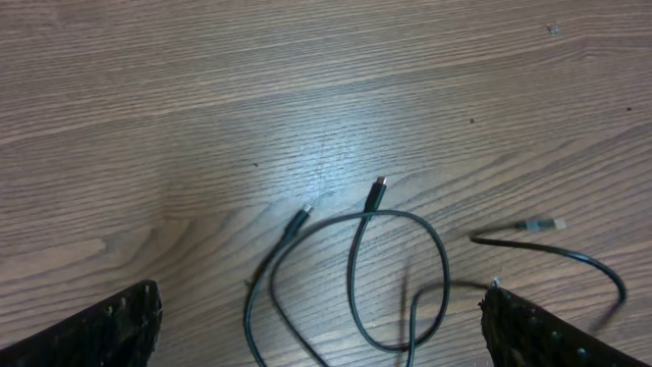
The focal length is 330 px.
depth offset the silvery plug at pixel [539, 223] relative to the spot at [47, 143]: 6.7 centimetres.
distance camera to the spot at [557, 198]: 32.7 centimetres.
more distant of the spot at [37, 57] / the spot at [627, 254]: The spot at [627, 254].
the spot at [101, 141] depth from viewpoint: 26.2 centimetres.
